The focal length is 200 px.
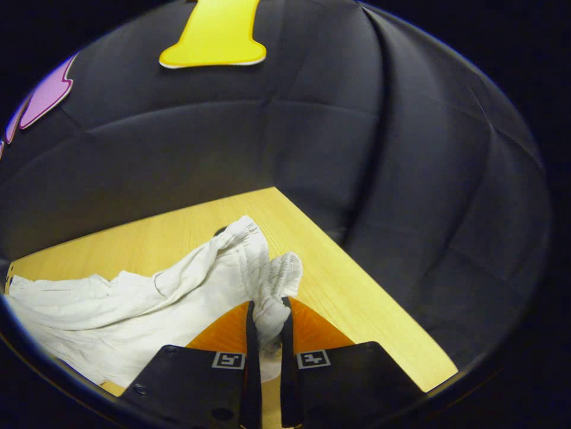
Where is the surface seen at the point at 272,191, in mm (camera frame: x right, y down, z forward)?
(-28, -55, 401)

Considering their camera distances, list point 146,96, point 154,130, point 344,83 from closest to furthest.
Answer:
point 146,96 → point 154,130 → point 344,83

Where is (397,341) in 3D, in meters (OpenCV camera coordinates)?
(0.121, 0.144, 0.127)

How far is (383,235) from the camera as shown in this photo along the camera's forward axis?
1.519 feet

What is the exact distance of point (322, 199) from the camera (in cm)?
47.6

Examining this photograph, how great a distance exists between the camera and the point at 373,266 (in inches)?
18.92

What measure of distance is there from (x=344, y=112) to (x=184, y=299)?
436mm

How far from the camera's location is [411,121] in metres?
0.37

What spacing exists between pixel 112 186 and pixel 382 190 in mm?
597

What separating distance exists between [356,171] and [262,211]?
0.979 ft

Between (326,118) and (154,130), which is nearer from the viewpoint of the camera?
(154,130)

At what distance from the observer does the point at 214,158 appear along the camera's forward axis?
0.29 metres

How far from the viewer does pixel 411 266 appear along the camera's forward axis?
0.43 metres

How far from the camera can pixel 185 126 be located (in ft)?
0.72

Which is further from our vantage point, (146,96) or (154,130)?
(154,130)

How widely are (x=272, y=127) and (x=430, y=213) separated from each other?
444 mm

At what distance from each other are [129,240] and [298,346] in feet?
1.08

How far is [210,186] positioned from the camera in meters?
0.34

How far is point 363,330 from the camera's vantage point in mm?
148

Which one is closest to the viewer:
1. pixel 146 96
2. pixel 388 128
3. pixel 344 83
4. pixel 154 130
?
pixel 146 96

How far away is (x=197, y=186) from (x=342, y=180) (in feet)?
1.13

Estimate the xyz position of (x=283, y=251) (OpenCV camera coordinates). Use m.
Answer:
(-0.002, 0.056, 0.252)

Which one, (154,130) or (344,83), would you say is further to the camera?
(344,83)
